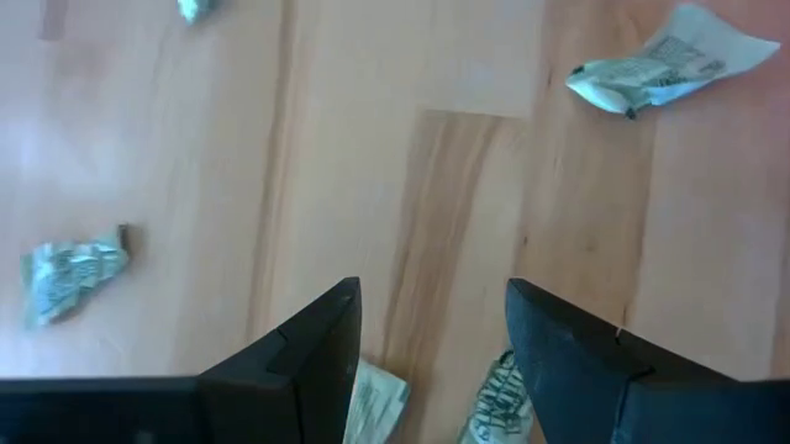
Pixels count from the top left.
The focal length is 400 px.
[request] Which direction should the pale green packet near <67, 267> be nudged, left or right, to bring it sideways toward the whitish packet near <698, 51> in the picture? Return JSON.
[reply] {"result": "right"}
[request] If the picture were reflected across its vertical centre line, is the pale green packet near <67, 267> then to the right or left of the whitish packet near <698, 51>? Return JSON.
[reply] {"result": "right"}
